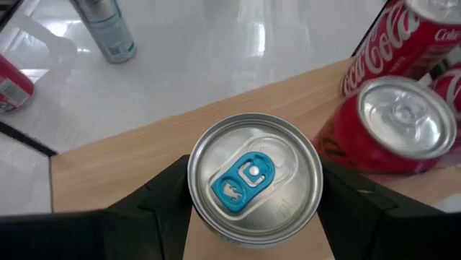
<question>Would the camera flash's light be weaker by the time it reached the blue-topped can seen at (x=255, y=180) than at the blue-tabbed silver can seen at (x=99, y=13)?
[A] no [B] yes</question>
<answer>[A] no</answer>
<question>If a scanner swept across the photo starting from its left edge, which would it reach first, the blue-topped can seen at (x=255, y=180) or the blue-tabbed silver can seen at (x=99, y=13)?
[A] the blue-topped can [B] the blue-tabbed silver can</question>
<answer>[B] the blue-tabbed silver can</answer>
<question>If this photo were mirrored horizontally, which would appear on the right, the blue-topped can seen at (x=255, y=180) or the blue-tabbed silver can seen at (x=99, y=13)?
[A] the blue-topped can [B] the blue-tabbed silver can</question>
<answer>[B] the blue-tabbed silver can</answer>
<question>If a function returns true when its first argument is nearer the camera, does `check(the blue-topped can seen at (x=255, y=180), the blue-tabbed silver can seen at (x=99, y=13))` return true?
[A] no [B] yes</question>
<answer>[B] yes</answer>
